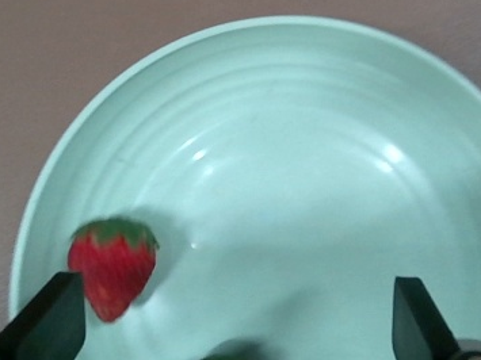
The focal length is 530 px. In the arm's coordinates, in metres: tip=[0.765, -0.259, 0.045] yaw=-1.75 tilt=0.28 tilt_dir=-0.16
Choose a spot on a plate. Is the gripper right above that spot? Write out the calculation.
Plate: at (431, 183)
Where the gripper would land: (247, 286)
Gap right in the picture ≈ 0.074 m
Gap up in the picture ≈ 0.038 m
Picture right, in the arm's axes = (cos(yaw), sin(yaw)) = (cos(-1.75), sin(-1.75)) = (-0.178, -0.984)
Picture up, in the arm's axes = (-sin(yaw), cos(yaw)) = (0.984, -0.178)
Move = gap right * picture right + gap up * picture up = 0.074 * (-0.178, -0.984) + 0.038 * (0.984, -0.178) = (0.024, -0.080) m
Goal = tip + move = (0.765, -0.259) + (0.024, -0.080) = (0.789, -0.339) m
Length of the move = sqrt(0.024^2 + (-0.080)^2) = 0.084 m
Lined up (within 0.02 m)? 0.084 >= 0.02, so no
